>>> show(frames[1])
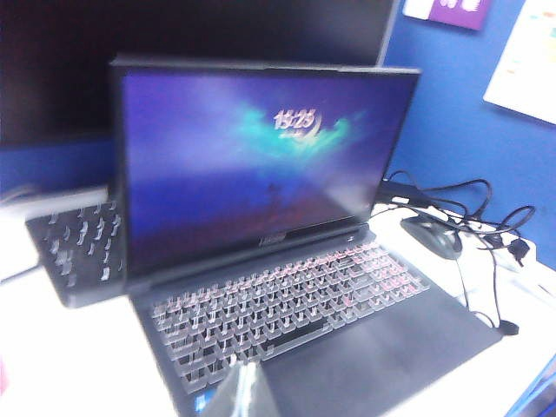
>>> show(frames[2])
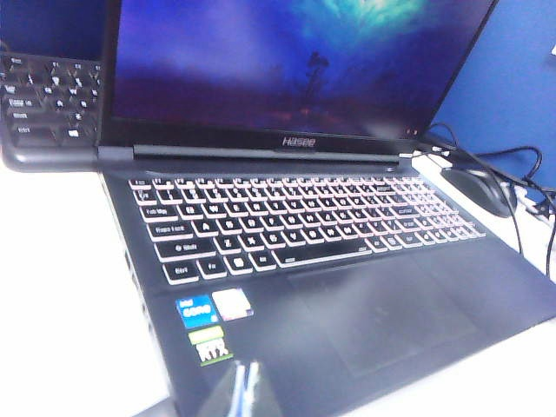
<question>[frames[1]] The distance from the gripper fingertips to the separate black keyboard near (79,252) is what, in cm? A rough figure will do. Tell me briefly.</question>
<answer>About 41 centimetres from the separate black keyboard near (79,252).</answer>
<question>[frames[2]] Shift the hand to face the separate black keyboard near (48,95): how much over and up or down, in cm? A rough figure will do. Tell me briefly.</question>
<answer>The offset is 19 centimetres to the left and 0 centimetres up.</answer>
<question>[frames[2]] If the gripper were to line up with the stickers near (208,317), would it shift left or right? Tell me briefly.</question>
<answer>Looks like left.</answer>
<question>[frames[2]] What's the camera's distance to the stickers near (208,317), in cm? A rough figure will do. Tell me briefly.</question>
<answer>Depth: 22 centimetres.</answer>
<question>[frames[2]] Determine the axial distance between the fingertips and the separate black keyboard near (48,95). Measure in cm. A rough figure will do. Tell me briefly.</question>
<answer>About 27 centimetres.</answer>
